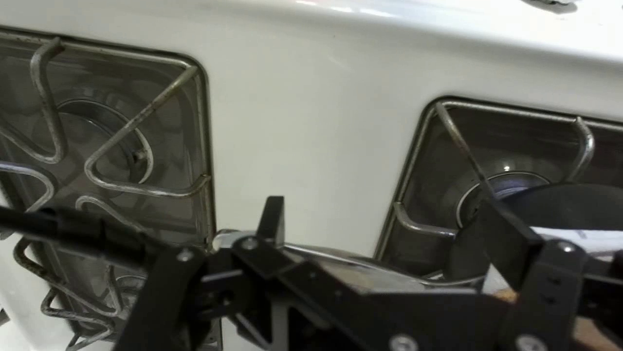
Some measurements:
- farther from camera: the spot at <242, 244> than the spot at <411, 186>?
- no
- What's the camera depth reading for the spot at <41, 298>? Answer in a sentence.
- Seen from the camera, the spot at <41, 298> lies at a depth of 48.2 cm.
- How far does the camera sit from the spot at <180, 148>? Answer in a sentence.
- Seen from the camera, the spot at <180, 148> lies at a depth of 32.2 cm.
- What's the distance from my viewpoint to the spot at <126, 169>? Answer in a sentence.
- From the viewpoint of this photo, the spot at <126, 169> is 34.3 cm away.
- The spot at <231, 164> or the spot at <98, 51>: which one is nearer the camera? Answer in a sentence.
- Out of the spot at <231, 164> and the spot at <98, 51>, closest to the camera is the spot at <98, 51>.
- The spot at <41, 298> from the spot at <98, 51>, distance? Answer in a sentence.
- The distance of the spot at <41, 298> from the spot at <98, 51> is about 39.0 cm.
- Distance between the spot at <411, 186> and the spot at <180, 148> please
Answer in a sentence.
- The straight-line distance between the spot at <411, 186> and the spot at <180, 148> is 21.3 cm.
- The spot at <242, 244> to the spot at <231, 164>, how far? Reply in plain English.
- Straight-line distance, the spot at <242, 244> to the spot at <231, 164>: 21.7 cm.
